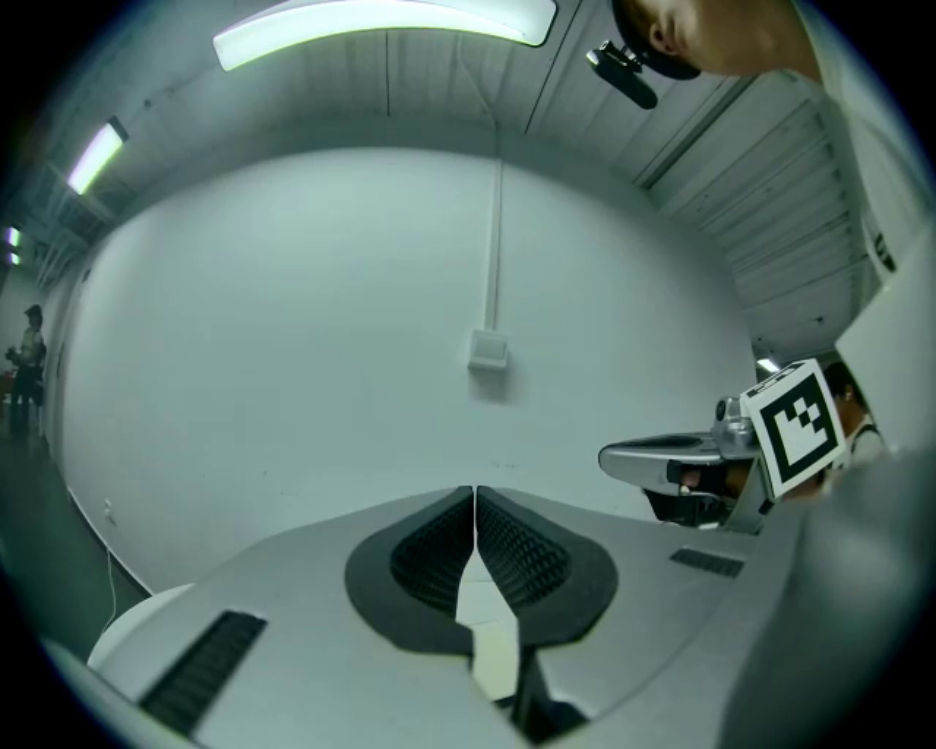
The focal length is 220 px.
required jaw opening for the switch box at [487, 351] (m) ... 0.09
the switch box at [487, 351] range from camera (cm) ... 49
